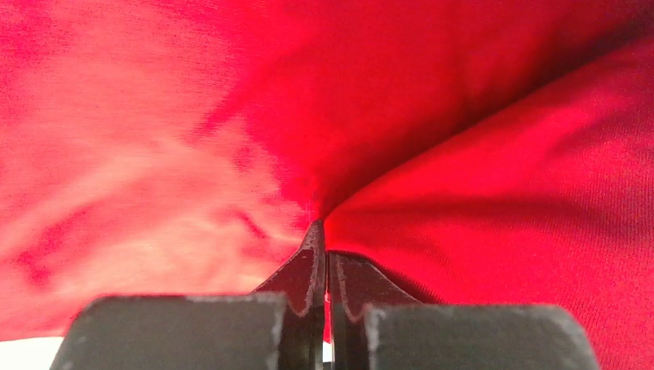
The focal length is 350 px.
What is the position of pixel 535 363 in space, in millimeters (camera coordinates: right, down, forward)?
(18, 15, 30)

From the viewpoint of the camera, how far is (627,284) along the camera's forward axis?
9.8 cm

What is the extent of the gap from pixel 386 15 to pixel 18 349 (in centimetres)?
24.1

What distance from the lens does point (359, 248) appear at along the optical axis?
123mm

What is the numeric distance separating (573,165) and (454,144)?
0.134ft

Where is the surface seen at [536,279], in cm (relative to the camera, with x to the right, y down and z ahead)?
(6.5, 2.9, 10.6)

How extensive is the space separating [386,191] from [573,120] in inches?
2.86

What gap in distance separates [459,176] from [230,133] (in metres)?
0.09

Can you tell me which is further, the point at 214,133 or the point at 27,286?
the point at 27,286

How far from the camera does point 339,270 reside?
0.09 m

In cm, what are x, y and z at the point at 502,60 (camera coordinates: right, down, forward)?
(6.9, -4.9, 13.7)

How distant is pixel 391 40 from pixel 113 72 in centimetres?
8.8

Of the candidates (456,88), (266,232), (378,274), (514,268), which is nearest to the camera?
(378,274)

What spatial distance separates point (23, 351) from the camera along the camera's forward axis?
0.19 metres

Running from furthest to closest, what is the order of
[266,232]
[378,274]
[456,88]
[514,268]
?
[266,232] → [456,88] → [514,268] → [378,274]

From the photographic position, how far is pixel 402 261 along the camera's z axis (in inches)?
4.68

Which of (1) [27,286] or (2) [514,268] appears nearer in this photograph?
(2) [514,268]

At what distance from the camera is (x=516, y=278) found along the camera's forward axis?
10.9 centimetres

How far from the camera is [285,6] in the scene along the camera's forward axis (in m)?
0.10

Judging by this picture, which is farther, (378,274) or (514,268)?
(514,268)

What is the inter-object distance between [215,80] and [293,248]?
0.326 feet

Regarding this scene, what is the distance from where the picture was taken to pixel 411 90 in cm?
13.5

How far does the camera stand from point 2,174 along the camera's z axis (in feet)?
0.38
